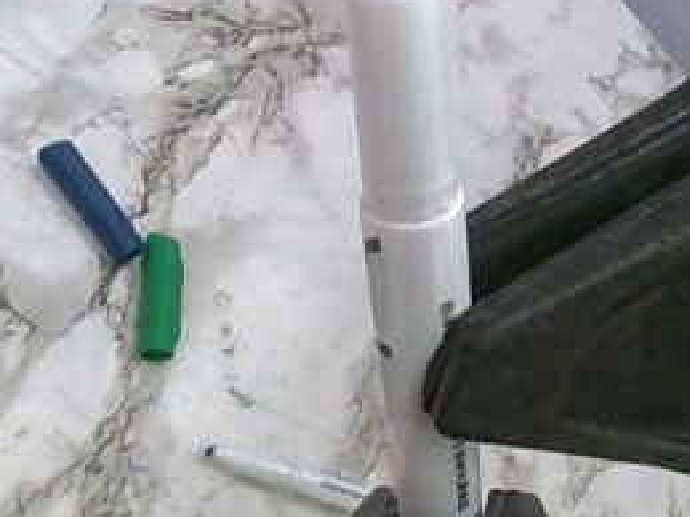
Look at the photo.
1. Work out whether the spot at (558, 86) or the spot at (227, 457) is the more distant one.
The spot at (558, 86)
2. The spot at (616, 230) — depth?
106 millimetres
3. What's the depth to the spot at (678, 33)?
661 millimetres
